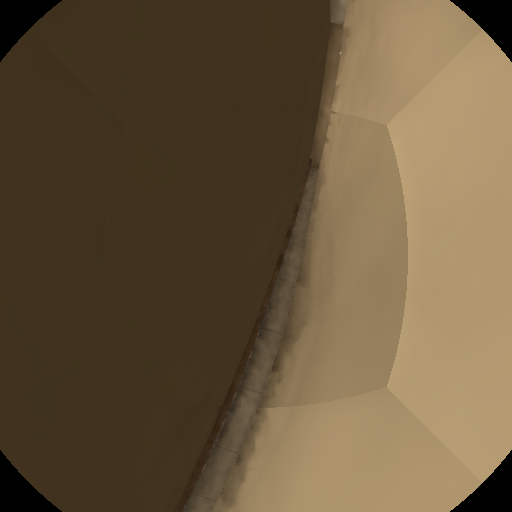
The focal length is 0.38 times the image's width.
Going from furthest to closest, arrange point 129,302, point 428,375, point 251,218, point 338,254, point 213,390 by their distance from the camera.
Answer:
point 213,390
point 338,254
point 251,218
point 129,302
point 428,375

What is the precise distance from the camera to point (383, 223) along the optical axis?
20.4 cm

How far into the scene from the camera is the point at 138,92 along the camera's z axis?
0.209 ft

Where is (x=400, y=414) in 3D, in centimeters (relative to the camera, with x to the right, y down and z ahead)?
(9.4, 10.3, 6.9)

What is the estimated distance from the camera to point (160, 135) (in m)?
0.10

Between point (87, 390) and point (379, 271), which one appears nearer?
point (87, 390)

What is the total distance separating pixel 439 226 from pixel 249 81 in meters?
0.25

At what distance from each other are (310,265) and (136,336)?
873 mm

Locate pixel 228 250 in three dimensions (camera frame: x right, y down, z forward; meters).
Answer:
(-0.043, -0.009, 0.300)

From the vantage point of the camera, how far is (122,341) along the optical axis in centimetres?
11.0

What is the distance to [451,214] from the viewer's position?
3.21 inches

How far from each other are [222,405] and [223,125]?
1175 mm

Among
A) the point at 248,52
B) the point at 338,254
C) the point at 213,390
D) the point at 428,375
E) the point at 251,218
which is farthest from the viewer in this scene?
the point at 213,390

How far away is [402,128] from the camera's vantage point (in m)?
0.16

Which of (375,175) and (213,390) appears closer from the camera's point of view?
(375,175)

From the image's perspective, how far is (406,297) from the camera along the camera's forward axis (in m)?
0.12

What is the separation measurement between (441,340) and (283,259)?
1.58 meters

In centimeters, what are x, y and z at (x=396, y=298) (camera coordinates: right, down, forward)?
(12.5, 3.8, 13.8)

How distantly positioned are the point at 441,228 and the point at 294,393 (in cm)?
42.2

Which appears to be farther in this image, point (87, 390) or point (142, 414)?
point (142, 414)

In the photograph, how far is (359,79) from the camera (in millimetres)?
405

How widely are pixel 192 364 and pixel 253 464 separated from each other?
46.6 cm

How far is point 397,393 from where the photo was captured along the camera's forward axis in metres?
0.08
